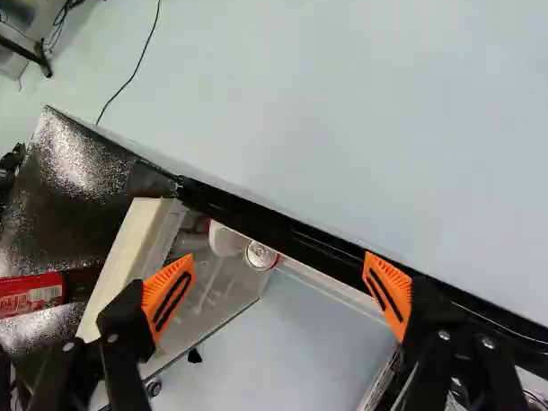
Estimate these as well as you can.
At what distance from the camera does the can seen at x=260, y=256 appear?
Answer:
12.5 in
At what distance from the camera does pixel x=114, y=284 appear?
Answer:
12.1 in
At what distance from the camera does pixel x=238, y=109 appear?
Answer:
49.5 in
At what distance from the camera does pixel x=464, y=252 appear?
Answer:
32.0 in
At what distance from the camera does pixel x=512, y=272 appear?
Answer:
29.6 in
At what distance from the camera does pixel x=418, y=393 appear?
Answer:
3.0 in
